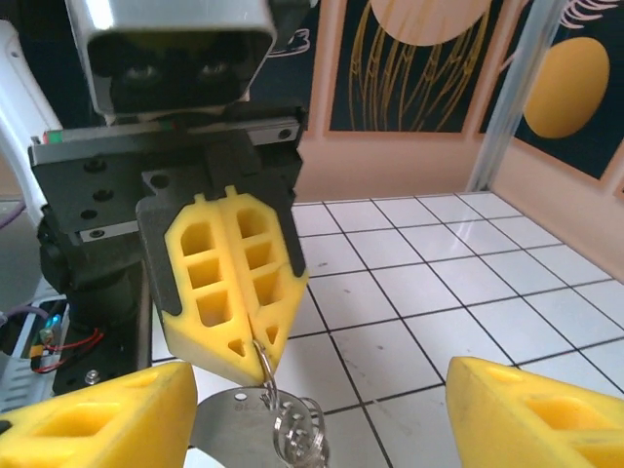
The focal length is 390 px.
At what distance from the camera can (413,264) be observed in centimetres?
59.5

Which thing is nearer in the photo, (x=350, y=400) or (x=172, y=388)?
(x=172, y=388)

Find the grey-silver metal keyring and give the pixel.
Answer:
(234, 422)

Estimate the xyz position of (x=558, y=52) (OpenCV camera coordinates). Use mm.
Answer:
(466, -351, 720)

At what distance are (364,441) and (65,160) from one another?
34.2 cm

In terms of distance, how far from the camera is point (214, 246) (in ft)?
0.41

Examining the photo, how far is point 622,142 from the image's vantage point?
63.3cm

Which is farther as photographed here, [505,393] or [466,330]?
[466,330]

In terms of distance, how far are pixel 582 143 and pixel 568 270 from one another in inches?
9.65

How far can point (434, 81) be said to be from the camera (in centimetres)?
74.8

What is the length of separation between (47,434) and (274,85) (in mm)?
666

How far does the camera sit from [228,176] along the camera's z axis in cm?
13.3

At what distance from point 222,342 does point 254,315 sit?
0.043 feet

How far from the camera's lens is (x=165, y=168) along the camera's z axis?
0.14 metres

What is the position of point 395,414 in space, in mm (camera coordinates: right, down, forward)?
(83, 176, 381)

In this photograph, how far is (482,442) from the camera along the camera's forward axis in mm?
75

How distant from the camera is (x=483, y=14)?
2.302 ft

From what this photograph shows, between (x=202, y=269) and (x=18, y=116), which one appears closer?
(x=202, y=269)
